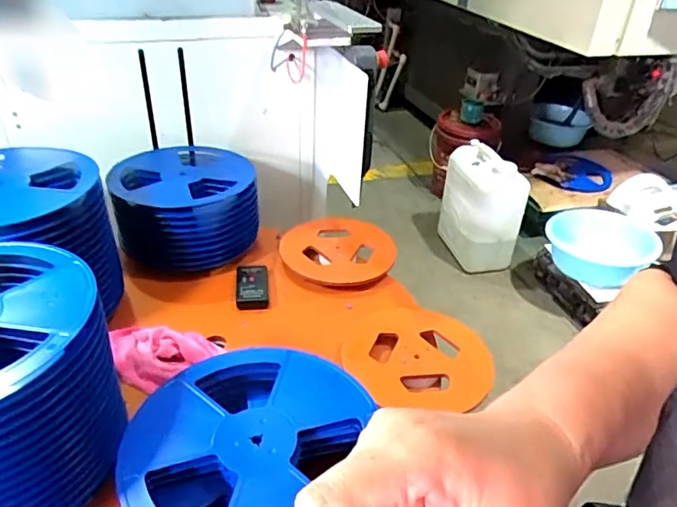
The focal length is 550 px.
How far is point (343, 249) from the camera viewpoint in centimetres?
126.7

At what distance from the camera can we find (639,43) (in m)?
1.692

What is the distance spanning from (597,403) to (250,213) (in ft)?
3.304

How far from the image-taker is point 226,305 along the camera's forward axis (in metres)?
1.106

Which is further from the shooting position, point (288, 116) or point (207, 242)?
point (288, 116)

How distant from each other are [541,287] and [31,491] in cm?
169.1

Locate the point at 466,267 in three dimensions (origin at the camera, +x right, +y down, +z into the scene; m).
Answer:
(0.465, 0.052, 1.985)

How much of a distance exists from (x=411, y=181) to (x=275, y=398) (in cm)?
191.6

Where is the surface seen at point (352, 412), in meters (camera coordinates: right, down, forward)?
(0.018, 0.208, 0.714)

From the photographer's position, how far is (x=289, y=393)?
73.5cm

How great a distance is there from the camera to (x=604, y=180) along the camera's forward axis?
2.218 m

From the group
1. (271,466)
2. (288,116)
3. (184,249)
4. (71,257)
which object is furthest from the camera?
(288,116)

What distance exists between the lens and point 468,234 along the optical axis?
1.891 meters

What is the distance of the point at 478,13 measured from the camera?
2.063 metres

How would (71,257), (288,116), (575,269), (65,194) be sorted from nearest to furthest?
(71,257), (65,194), (288,116), (575,269)

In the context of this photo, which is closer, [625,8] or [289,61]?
[289,61]

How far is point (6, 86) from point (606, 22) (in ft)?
5.339

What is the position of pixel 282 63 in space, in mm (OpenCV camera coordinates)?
(-134, -458, 1317)

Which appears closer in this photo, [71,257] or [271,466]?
[271,466]

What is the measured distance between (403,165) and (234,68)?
136.4cm

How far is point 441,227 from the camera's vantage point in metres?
2.106

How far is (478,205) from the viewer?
1881mm

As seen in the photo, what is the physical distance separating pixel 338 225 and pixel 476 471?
3.751ft
